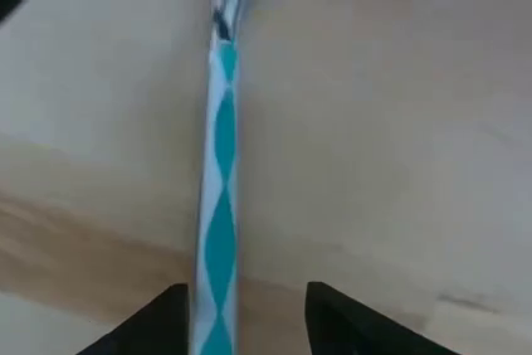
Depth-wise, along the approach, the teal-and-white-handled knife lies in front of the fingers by 2 centimetres.
